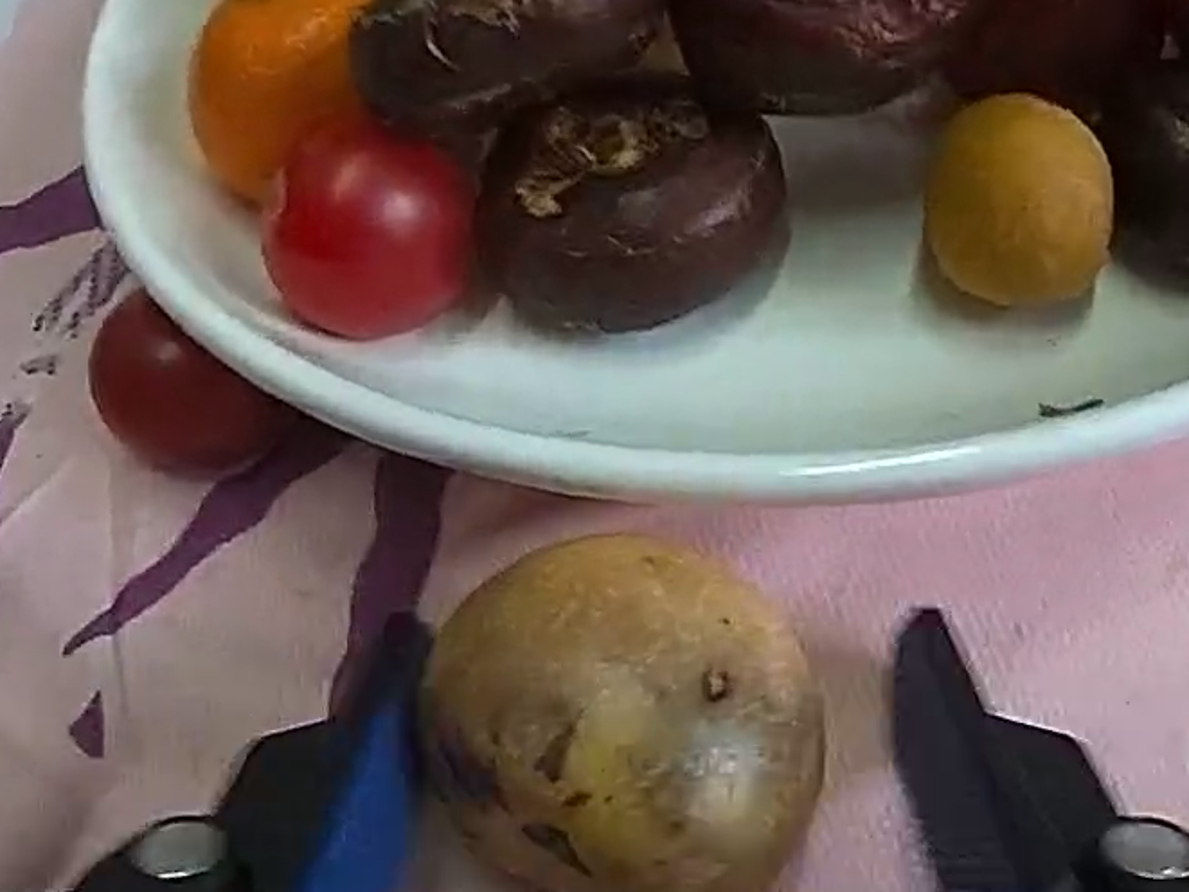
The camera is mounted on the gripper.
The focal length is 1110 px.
Operator: Suppose the image is mirrored so that its top and bottom trade places. Is the red tomato seen at 369,216 then on the right or left side?
Robot: left
Operator: From the camera's own point of view, is the white plate seen at 839,378 toward its left or right?
Robot: right
